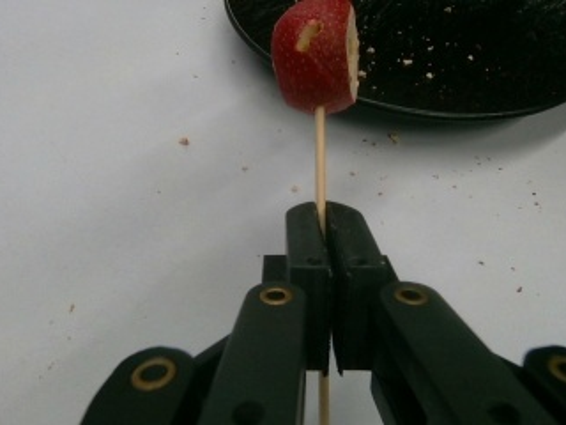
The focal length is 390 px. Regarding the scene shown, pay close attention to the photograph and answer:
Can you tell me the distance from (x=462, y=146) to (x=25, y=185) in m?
0.195

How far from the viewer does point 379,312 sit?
0.229 feet

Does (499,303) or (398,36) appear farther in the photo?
(398,36)

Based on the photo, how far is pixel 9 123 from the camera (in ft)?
0.591

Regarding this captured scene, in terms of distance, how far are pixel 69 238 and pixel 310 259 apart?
0.110 m

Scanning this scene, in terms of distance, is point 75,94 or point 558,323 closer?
point 558,323

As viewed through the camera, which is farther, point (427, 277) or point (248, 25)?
point (248, 25)

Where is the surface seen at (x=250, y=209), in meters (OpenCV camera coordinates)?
(-0.013, -0.001, 0.156)

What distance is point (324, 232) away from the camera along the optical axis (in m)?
0.098

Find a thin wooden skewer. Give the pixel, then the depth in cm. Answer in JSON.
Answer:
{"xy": [321, 160], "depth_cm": 10.0}

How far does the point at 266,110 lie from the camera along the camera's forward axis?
0.189m

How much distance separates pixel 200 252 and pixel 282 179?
1.85 inches

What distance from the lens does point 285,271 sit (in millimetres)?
86

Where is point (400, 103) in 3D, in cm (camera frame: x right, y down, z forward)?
(5.0, -4.6, 16.3)

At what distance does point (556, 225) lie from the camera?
6.17 inches

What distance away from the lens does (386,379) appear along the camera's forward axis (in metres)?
0.072

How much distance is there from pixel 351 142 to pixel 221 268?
85 millimetres

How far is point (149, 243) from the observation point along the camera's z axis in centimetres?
14.6
